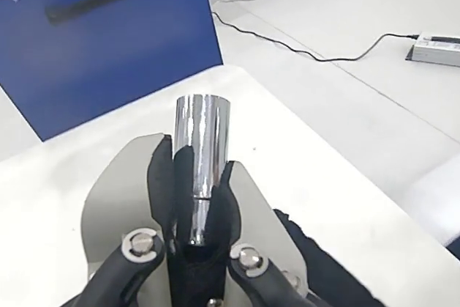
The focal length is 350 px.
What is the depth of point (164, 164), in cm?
12.2
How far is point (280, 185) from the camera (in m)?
0.415
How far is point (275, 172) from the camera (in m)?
0.432
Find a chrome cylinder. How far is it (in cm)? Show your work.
Location: (199, 159)
Edge pixels: (196, 245), (202, 95)
Size in pixels = √((202 - 196)² + (245 - 95)²) = 150 px
Actual size ≈ 5.5 cm
Depth = focal length × actual size / size in pixels = 350 × 5.5 / 150 = 12.8 cm
